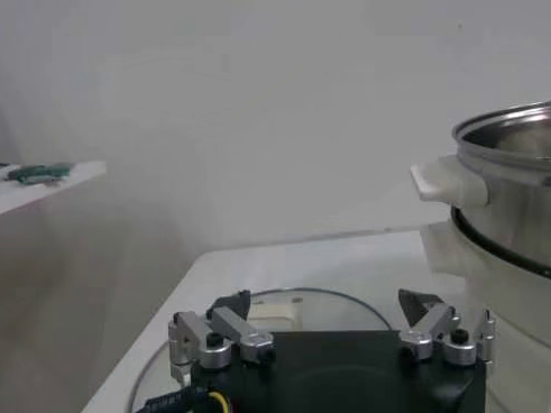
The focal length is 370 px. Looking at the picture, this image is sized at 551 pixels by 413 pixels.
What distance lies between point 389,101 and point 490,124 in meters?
0.252

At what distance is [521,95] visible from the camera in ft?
1.819

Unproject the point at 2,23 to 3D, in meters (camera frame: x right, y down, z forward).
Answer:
(-0.448, -0.303, 0.647)

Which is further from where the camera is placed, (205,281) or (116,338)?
(116,338)

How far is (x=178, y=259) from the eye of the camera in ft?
2.439

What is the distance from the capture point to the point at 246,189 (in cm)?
67.5

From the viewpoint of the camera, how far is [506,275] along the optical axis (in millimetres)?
239

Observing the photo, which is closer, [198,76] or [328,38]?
[328,38]

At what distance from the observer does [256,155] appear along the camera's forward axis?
2.140 ft

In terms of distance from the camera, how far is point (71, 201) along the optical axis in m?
0.736

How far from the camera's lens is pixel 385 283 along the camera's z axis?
500 mm

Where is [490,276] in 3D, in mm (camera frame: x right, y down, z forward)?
(158, 51, 256)

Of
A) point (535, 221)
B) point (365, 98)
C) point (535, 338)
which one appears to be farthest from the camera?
point (365, 98)

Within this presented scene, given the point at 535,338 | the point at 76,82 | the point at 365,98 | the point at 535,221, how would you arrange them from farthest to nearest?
the point at 76,82 > the point at 365,98 > the point at 535,338 > the point at 535,221

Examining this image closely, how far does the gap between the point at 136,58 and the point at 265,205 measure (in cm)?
32.6

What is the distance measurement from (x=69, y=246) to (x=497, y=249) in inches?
30.43

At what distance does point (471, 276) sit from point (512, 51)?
0.451m

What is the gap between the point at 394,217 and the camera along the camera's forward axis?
0.650 metres

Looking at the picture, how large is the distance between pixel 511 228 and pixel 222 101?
507 mm

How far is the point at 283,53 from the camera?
591 mm

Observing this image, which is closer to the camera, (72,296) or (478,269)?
(478,269)

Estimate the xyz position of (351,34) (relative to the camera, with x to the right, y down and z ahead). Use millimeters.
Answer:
(119, -267, 565)

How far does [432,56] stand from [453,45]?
0.114 ft
